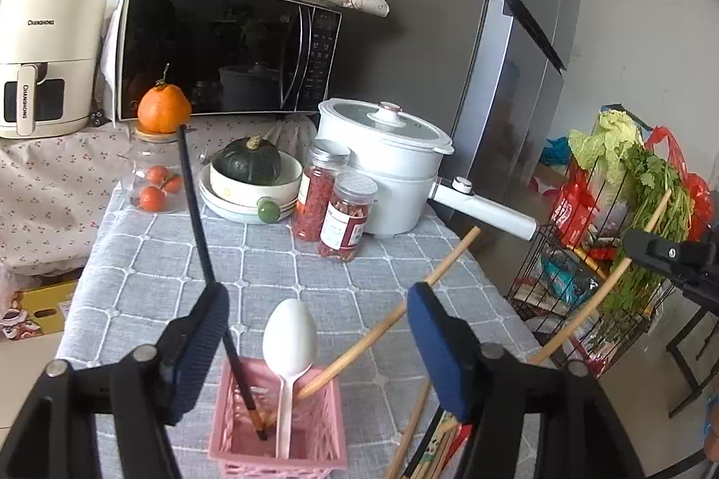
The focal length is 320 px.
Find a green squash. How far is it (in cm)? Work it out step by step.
Location: (252, 174)
Edge pixels: (212, 160), (280, 160)
Apparent size = 280 - 212 = 68 px
Physical size: about 10.7 cm
Depth = focal length * physical size / apparent size = 320 * 10.7 / 68 = 50.4 cm
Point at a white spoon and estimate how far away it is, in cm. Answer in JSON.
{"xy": [290, 348], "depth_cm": 17.8}
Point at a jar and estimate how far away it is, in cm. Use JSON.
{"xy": [154, 160], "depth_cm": 43.5}
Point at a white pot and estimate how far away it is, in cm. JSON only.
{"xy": [383, 169], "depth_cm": 45.5}
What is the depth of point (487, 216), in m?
0.486
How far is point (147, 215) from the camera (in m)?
0.445
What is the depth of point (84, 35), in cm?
39.9
